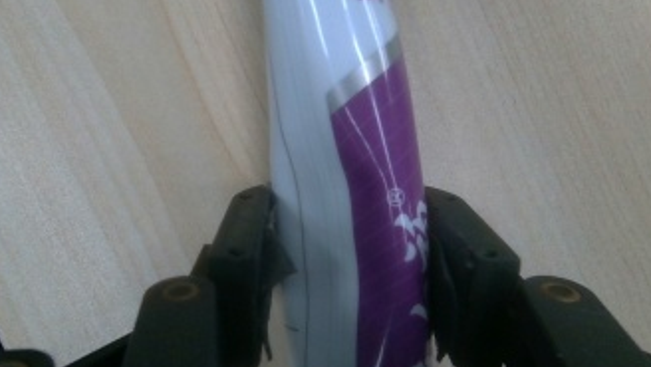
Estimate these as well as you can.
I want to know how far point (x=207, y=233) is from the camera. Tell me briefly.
The distance between the lens and point (x=207, y=233) is 10.7 centimetres.
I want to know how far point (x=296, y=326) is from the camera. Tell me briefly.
The distance between the lens and point (x=296, y=326) is 8.4 centimetres.
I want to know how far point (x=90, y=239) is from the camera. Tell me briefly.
The distance between the lens and point (x=90, y=239) is 10.4 centimetres.
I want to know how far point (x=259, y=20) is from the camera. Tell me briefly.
The distance between the lens and point (x=259, y=20) is 10.7 centimetres.
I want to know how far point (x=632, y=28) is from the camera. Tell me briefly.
The distance between the lens and point (x=632, y=28) is 11.7 centimetres.
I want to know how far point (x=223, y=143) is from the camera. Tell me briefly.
The distance between the lens and point (x=223, y=143) is 10.7 centimetres.
